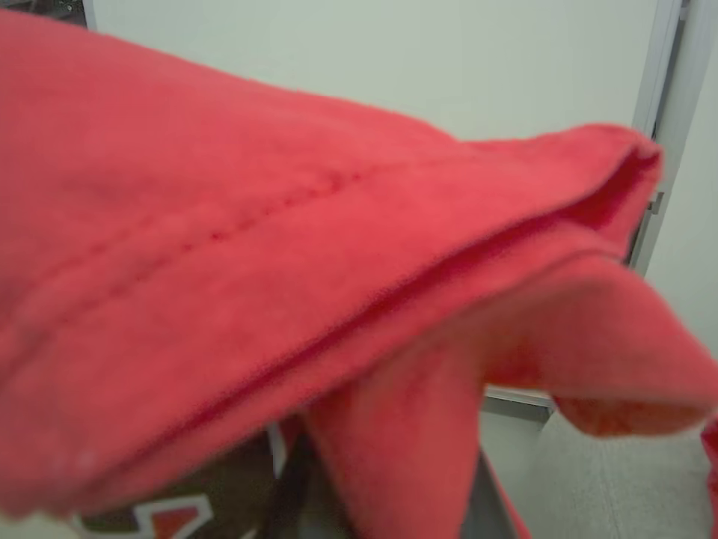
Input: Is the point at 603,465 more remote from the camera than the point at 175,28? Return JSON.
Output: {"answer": false}
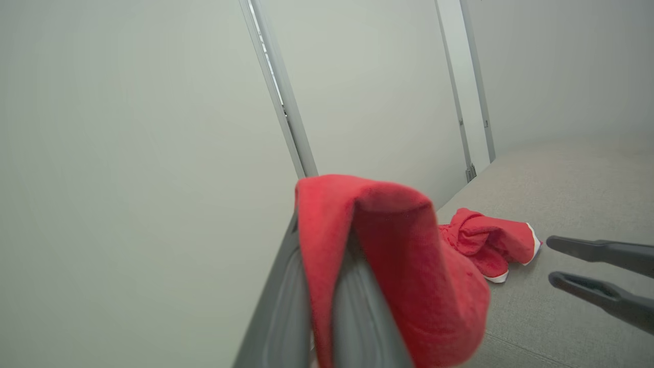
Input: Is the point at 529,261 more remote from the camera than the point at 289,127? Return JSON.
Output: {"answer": false}
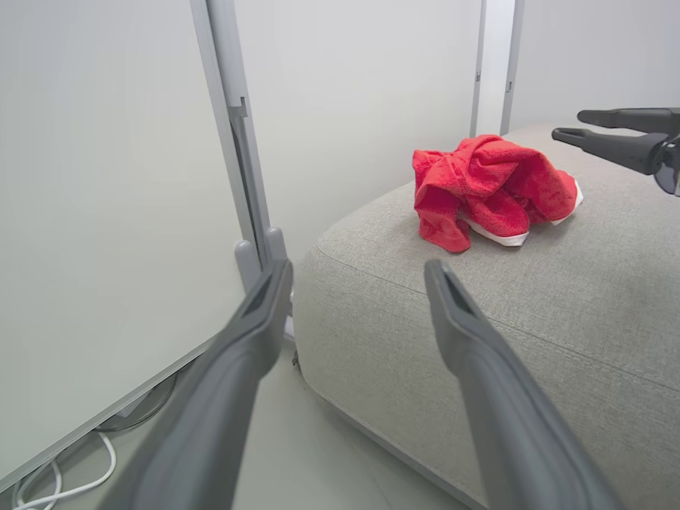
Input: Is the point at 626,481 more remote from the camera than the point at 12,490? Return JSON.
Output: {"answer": false}
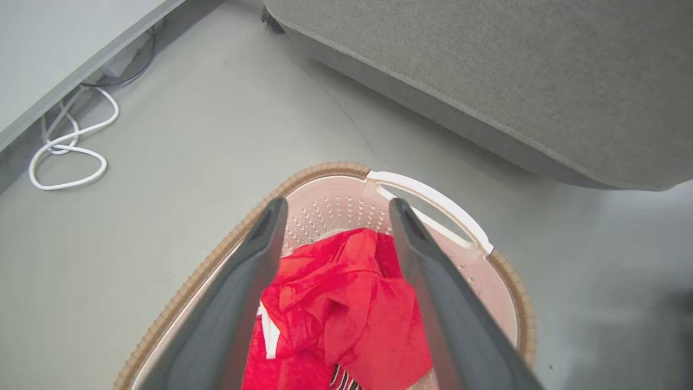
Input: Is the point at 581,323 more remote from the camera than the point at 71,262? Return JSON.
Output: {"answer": false}
